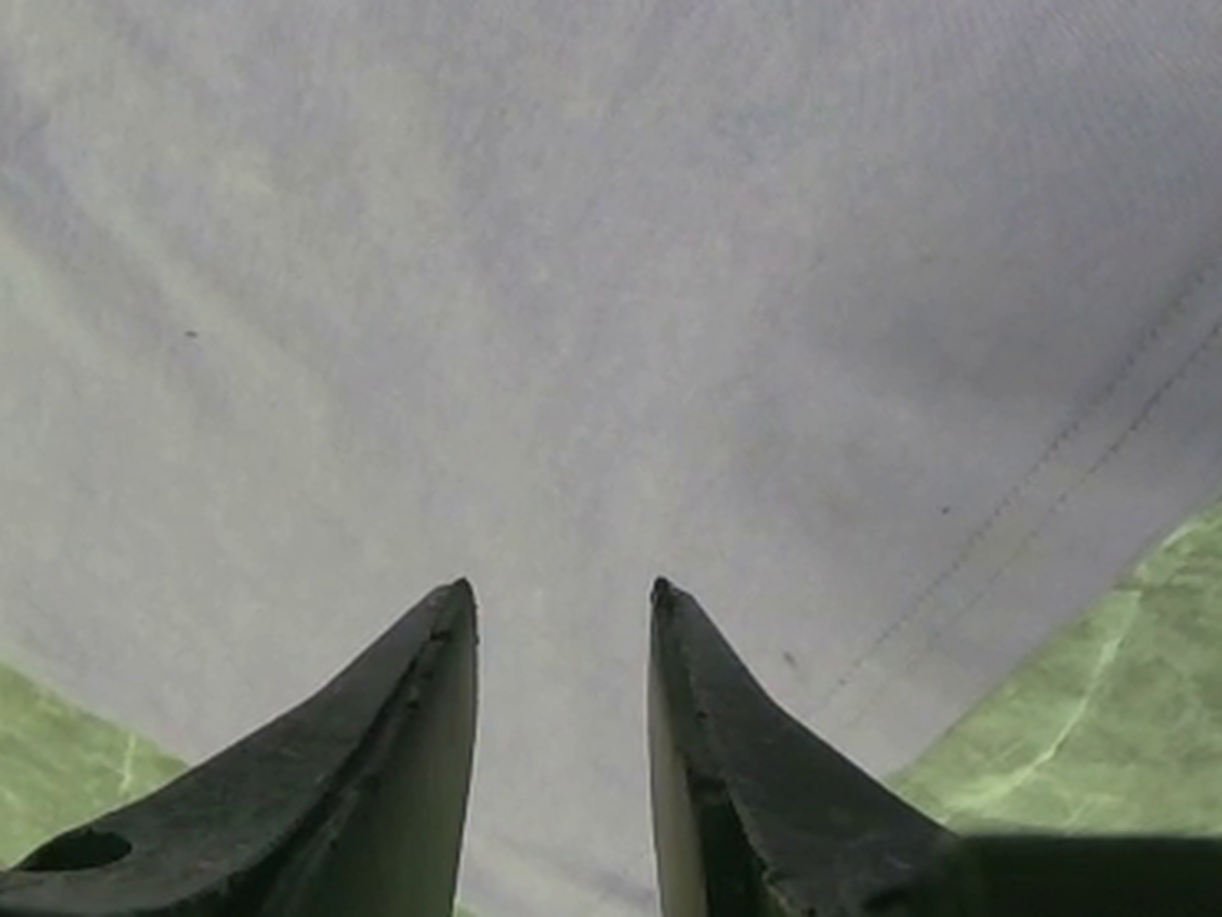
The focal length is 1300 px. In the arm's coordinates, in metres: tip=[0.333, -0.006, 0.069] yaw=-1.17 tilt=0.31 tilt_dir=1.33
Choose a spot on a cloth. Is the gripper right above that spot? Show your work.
Cloth: at (188, 169)
Spot straight below the gripper: (668, 344)
Offset right in the image ≈ -0.074 m
Offset up in the image ≈ 0.020 m
Image right, in the arm's axes = (cos(yaw), sin(yaw)) = (cos(-1.17), sin(-1.17)) = (0.390, -0.921)
Image up, in the arm's axes = (-sin(yaw), cos(yaw)) = (0.921, 0.390)
Move = offset right × image right + offset up × image up = -0.074 × (0.390, -0.921) + 0.020 × (0.921, 0.390) = (-0.010, 0.076) m
Target = tip + move = (0.333, -0.006) + (-0.010, 0.076) = (0.323, 0.070) m
Length of the move = √((-0.010)² + 0.076²) = 0.077 m
Lined up (within 0.02 m)? 0.077 ≥ 0.02, so no
